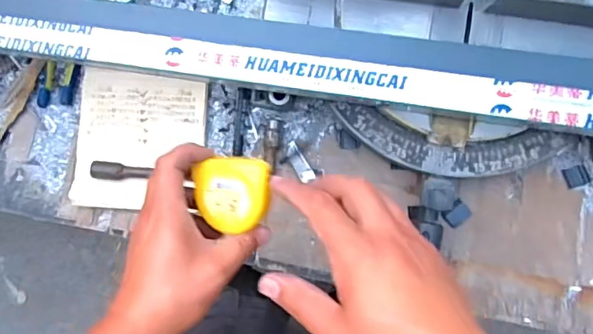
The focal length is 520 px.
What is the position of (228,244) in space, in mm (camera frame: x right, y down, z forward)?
(-58, 64, 438)

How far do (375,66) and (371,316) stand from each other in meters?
0.311

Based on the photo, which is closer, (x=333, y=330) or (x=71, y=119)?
(x=333, y=330)

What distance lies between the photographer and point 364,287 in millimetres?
344

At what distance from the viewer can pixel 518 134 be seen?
63.2 centimetres

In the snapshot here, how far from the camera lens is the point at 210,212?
0.457 m

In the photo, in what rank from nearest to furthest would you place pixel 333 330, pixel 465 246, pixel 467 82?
pixel 333 330
pixel 467 82
pixel 465 246

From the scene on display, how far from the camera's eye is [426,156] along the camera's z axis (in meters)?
0.639

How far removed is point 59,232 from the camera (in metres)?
1.412

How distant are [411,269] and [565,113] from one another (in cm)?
31.9

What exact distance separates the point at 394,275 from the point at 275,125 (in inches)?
14.67

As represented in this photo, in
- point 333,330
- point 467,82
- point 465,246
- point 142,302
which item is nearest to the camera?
point 333,330

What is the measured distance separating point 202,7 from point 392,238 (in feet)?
1.577

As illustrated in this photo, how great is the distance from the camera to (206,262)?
16.77 inches

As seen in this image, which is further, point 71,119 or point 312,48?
point 71,119

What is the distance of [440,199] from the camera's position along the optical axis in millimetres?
617

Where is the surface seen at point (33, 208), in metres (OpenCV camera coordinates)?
(-0.363, 0.057, 0.695)

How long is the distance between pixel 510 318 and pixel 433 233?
0.518 feet

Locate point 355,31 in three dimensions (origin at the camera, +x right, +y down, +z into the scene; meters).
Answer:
(0.068, -0.162, 0.621)

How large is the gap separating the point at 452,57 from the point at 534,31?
0.105 m

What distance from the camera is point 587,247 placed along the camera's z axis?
68.2cm

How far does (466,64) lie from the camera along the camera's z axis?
1.936ft
